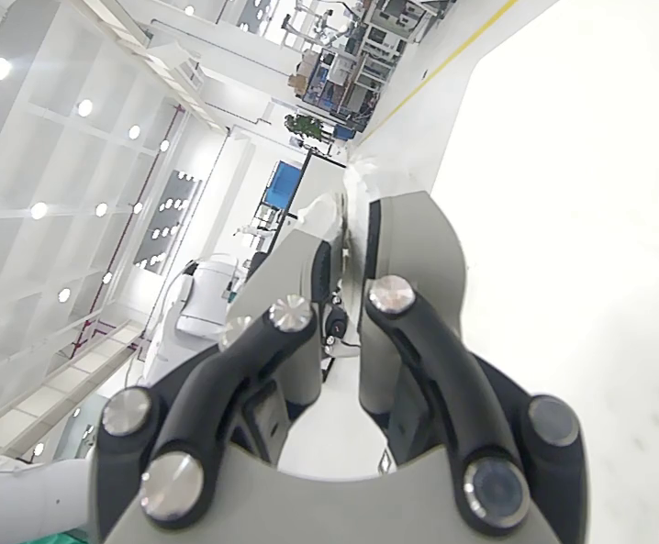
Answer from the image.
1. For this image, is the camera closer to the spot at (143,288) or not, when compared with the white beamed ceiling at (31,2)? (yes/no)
No.
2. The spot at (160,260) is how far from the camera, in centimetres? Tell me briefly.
The camera sees the spot at (160,260) at a depth of 711.3 cm.
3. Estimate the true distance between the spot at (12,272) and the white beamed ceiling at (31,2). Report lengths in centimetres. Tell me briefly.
Between the spot at (12,272) and the white beamed ceiling at (31,2), the distance is 303.9 cm.
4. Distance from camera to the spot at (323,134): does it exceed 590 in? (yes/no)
No.
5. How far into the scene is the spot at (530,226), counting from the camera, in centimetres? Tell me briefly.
The spot at (530,226) is at a depth of 40.5 cm.
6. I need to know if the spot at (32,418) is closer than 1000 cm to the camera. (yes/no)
Yes.
